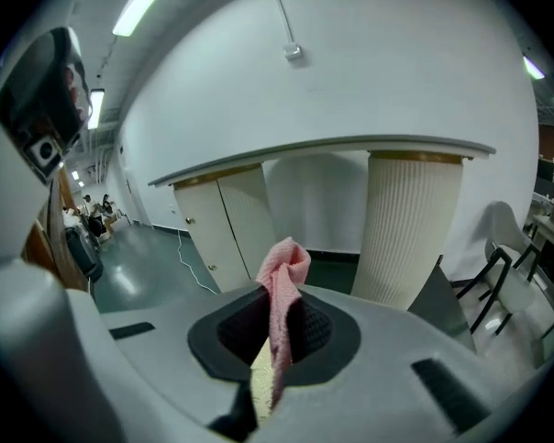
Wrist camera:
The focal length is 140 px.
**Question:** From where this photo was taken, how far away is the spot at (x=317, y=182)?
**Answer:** around 76.0 centimeters

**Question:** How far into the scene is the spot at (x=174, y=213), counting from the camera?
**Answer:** around 151.3 centimeters

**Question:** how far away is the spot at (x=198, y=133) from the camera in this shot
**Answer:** around 87.5 centimeters

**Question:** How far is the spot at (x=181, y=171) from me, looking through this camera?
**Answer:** around 30.0 centimeters

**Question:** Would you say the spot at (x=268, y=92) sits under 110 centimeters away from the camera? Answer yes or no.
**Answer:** yes

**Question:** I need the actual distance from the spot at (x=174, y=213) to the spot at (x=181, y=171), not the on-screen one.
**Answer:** around 160.5 centimeters

